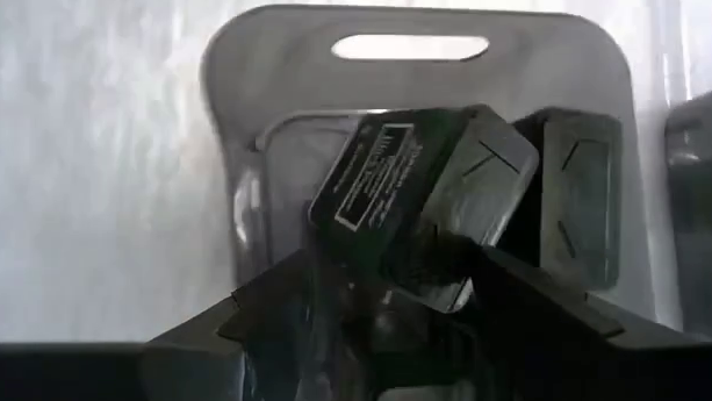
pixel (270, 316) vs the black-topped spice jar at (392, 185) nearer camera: pixel (270, 316)
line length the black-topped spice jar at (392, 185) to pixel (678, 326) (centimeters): 22.1
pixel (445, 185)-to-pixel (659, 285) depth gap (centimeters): 11.6
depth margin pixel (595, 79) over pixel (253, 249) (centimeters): 3.4
